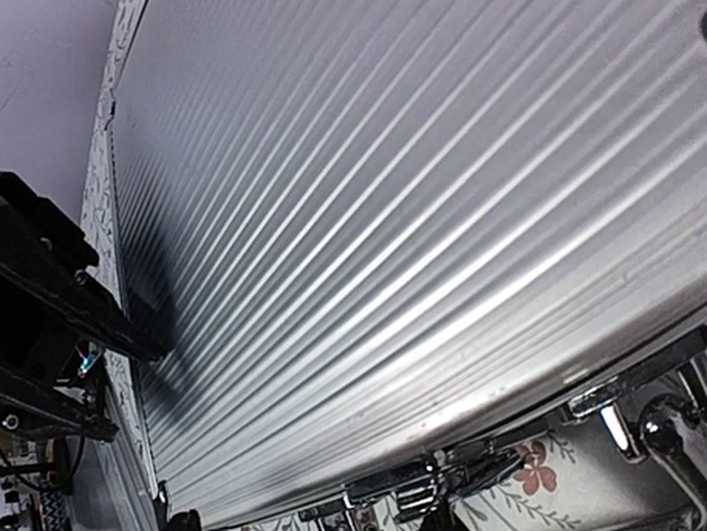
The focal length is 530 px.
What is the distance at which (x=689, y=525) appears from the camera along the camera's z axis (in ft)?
0.258

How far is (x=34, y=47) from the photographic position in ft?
1.868

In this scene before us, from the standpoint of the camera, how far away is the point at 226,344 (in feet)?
0.368

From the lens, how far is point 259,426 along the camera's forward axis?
0.325 feet

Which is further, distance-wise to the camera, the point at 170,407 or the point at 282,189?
the point at 170,407

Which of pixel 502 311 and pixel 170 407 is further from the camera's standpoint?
pixel 170 407

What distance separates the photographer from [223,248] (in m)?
0.115

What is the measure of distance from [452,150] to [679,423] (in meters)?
0.055

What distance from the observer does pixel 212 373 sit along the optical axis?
0.117m

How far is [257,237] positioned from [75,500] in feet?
2.935

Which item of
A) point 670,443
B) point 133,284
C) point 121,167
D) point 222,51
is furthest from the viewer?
point 121,167

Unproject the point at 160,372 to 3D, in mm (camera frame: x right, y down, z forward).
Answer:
(-58, 32, 150)

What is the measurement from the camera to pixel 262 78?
0.103 meters

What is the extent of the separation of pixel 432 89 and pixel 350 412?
0.047m

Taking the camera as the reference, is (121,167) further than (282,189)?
Yes

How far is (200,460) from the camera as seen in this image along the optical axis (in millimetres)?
124

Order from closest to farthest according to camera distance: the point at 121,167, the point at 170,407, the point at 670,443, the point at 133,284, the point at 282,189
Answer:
the point at 670,443 < the point at 282,189 < the point at 170,407 < the point at 133,284 < the point at 121,167

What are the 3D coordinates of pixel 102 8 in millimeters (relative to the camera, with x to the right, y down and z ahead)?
(-332, -350, 599)

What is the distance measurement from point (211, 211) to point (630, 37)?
0.326 ft

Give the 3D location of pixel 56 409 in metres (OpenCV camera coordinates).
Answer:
(-0.084, 0.042, 0.131)

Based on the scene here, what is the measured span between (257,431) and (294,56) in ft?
0.238

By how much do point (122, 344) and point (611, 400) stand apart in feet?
0.415

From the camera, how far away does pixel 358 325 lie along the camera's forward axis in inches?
3.00
